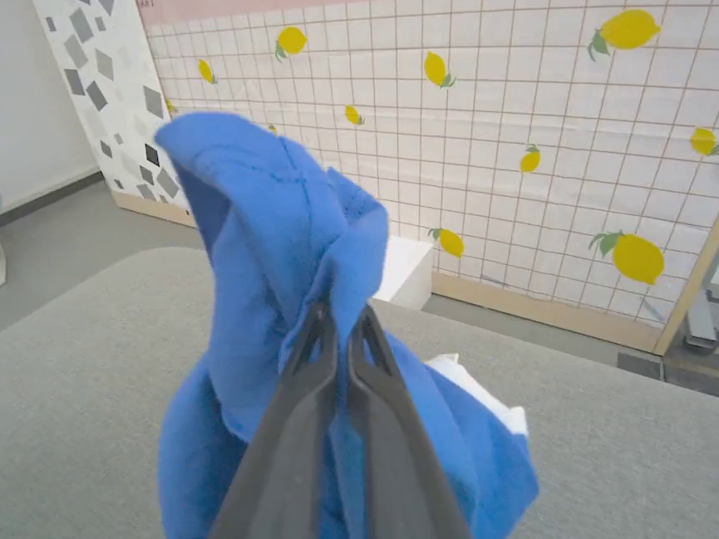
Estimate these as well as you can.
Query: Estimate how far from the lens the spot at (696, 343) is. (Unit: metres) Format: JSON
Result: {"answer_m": 0.768}
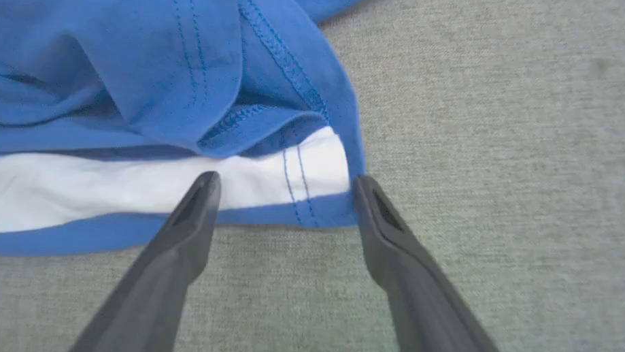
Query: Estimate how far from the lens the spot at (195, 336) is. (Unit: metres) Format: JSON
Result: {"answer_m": 0.113}
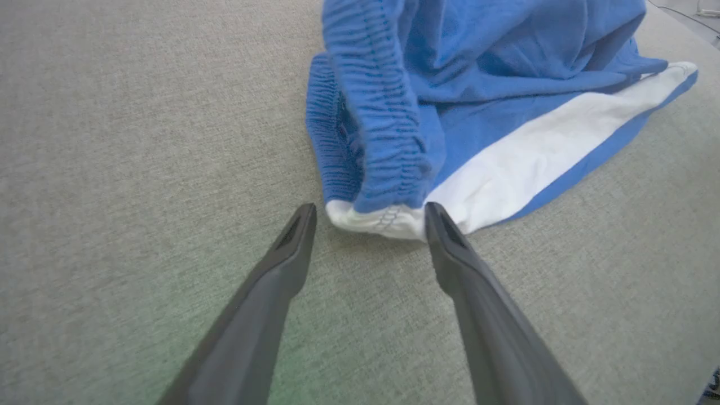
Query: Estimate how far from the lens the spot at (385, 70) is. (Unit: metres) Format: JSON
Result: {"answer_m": 0.072}
